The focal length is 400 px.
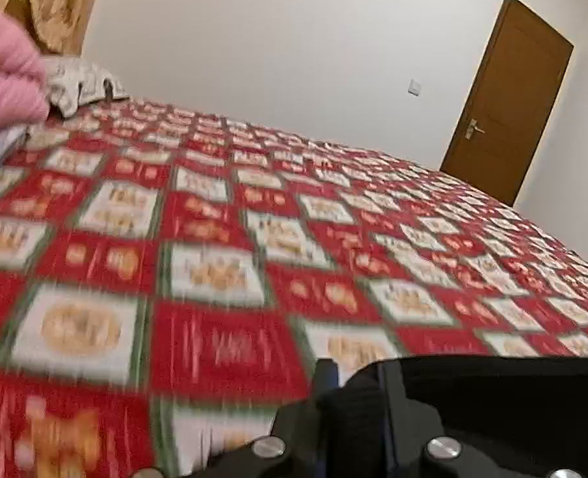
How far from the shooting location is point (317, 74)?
2.317 meters

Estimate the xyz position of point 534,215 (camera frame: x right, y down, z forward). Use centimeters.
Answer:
(199.2, -22.9, 289.7)

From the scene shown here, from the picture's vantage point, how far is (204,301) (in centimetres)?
29.0

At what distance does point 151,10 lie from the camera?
191.5cm

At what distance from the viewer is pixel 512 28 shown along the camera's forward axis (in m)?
2.399

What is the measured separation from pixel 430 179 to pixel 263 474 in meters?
1.526

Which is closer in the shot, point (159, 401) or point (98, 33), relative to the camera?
point (159, 401)

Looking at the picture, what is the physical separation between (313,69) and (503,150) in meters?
1.676

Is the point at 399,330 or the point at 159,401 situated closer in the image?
the point at 159,401

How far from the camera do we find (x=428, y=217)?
844 mm

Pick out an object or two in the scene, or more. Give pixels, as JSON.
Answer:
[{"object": "black pants", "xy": [583, 398]}]

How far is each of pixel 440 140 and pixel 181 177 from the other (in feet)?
8.367

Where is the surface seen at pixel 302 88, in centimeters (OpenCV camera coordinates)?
(2.8, -92.4, 233.4)

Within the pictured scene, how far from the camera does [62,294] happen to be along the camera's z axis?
9.46 inches

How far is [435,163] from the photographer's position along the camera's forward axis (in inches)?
108.92

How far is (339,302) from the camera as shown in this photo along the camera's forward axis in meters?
0.350

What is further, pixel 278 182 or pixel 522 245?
pixel 522 245

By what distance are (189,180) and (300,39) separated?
200.2cm
